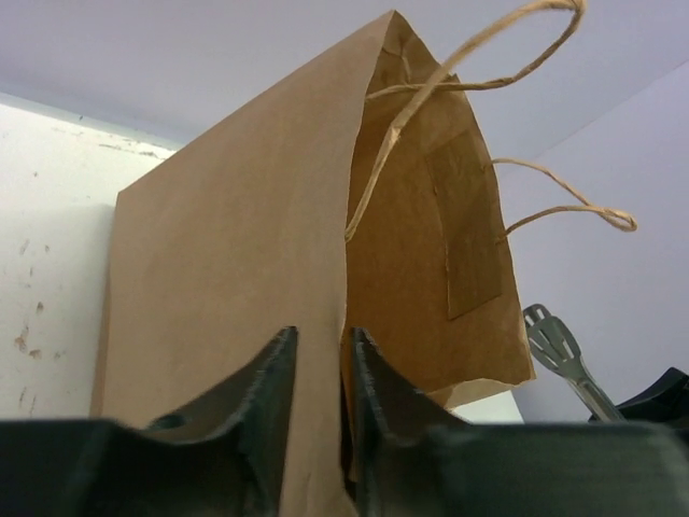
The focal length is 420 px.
Estimate the camera's range to the spot at pixel 533,134.
Answer:
In this image, the depth of the spot at pixel 533,134 is roughly 81.4 cm.
what depth is the spot at pixel 533,269 at
Answer:
The depth of the spot at pixel 533,269 is 89.7 cm.
the depth at the spot at pixel 270,395?
Answer:
In camera coordinates, the spot at pixel 270,395 has a depth of 8.6 cm.
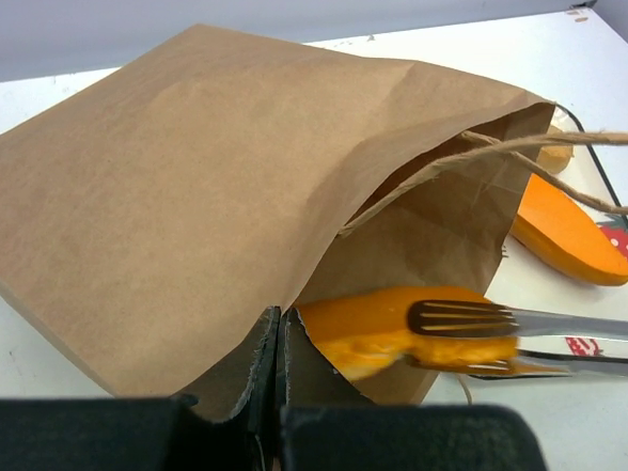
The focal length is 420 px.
Estimate the camera's range to the spot at pixel 151,357.
Answer:
In this image, the depth of the spot at pixel 151,357 is roughly 17.5 cm.
what depth is the spot at pixel 188,204 at
Answer:
The depth of the spot at pixel 188,204 is 22.0 cm.
the depth at the spot at pixel 500,44?
Answer:
In camera coordinates, the spot at pixel 500,44 has a depth of 63.5 cm.
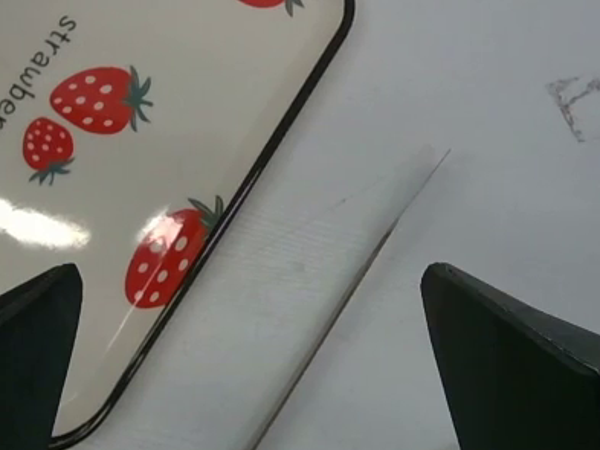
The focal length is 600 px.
Estimate the camera's range to the spot at pixel 582,363.
Answer:
In this image, the depth of the spot at pixel 582,363 is roughly 9.2 cm.
what depth is the spot at pixel 70,281 at
Answer:
The depth of the spot at pixel 70,281 is 13.8 cm.
the depth at the spot at pixel 367,223?
Answer:
In camera coordinates, the spot at pixel 367,223 has a depth of 37.4 cm.
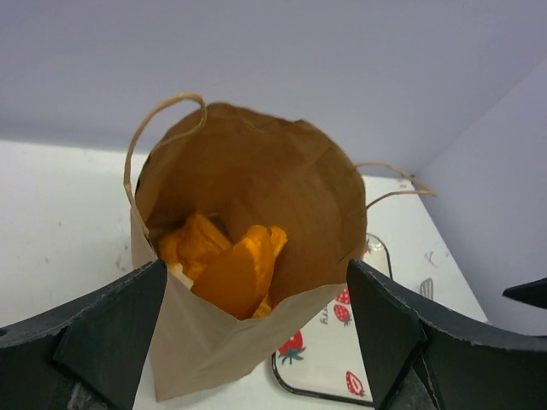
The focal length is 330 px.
Estimate the camera's range to the spot at pixel 211,32.
Answer:
In this image, the depth of the spot at pixel 211,32 is roughly 51.6 cm.
what depth is the spot at pixel 6,130 at
Answer:
The depth of the spot at pixel 6,130 is 56.1 cm.
the depth at the spot at pixel 209,341?
Answer:
In camera coordinates, the spot at pixel 209,341 has a depth of 25.5 cm.
